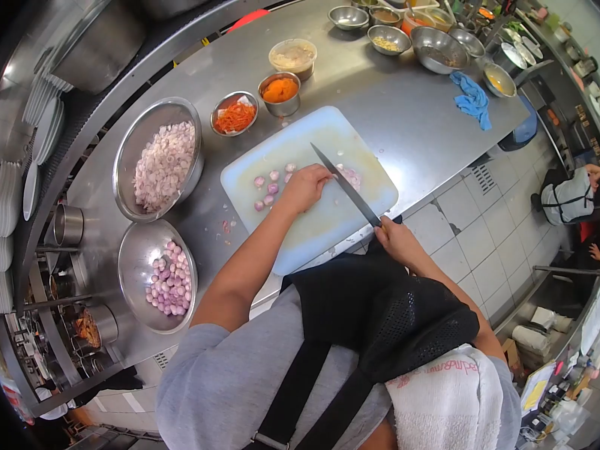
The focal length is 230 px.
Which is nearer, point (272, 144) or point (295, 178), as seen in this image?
point (295, 178)

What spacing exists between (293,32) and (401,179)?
0.74 m

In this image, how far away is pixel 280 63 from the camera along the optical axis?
0.57m

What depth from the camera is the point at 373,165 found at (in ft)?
1.91

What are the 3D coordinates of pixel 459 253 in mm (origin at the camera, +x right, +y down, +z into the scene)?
(1085, 202, 1302)

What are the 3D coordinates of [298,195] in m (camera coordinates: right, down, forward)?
(-0.004, -0.061, 0.477)

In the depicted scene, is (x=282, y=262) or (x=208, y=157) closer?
(x=282, y=262)

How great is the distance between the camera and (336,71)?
64.6 cm

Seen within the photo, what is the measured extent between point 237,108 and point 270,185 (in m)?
0.29

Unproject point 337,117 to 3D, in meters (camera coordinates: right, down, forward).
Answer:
(0.100, -0.302, 0.594)

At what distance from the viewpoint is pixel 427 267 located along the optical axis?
400 mm

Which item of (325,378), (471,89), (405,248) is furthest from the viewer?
(471,89)

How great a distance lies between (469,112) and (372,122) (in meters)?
0.38

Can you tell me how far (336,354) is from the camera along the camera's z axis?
197mm

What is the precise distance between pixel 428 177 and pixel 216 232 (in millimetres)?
627

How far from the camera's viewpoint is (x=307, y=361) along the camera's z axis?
18.4 cm

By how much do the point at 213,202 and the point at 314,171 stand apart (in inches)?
13.00

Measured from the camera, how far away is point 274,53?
57.6 cm

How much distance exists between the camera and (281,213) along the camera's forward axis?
463 millimetres

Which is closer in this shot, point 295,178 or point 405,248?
point 405,248

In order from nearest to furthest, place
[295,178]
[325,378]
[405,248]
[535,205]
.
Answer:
[325,378] → [405,248] → [295,178] → [535,205]

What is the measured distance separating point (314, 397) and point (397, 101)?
756 mm

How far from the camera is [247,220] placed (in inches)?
22.93
